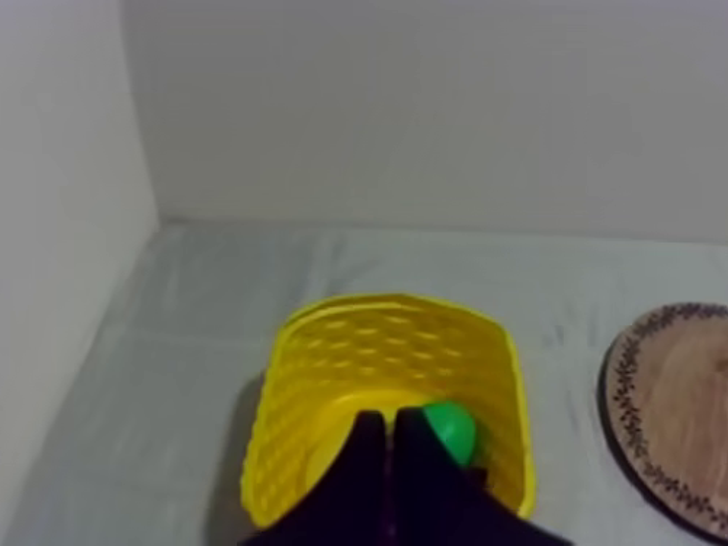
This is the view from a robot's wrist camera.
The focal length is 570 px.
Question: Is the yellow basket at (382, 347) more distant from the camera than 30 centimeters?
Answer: Yes.

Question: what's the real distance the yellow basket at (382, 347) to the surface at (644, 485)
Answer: Around 26.2 centimeters.

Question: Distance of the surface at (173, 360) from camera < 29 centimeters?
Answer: No.

